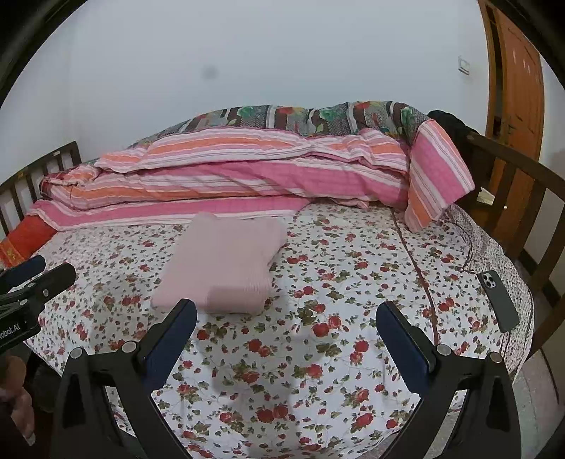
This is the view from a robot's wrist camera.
(1) closer one? the spot at column 393, row 382 / the spot at column 418, row 147
Use a full sentence.
Solution: Looking at the spot at column 393, row 382 and the spot at column 418, row 147, the camera sits closer to the spot at column 393, row 382.
(2) What's the depth of the spot at column 191, row 168 in this frame? (in inches) Use a full sentence.
Solution: In camera coordinates, the spot at column 191, row 168 has a depth of 22.1 in.
(3) Can you see whether the spot at column 374, row 294 or the spot at column 423, row 341 is farther from the camera? Use a full sentence.
Solution: From the camera's viewpoint, the farther of the spot at column 374, row 294 and the spot at column 423, row 341 is the spot at column 374, row 294.
(4) Does the spot at column 458, row 340 sit beyond the 4 in mark from the camera?
Solution: yes
(5) Using depth, how far is the spot at column 458, row 340 from the spot at column 418, row 147? (in inches) Use a full sentence.
Solution: The 3D distance between the spot at column 458, row 340 and the spot at column 418, row 147 comes to 18.7 in.
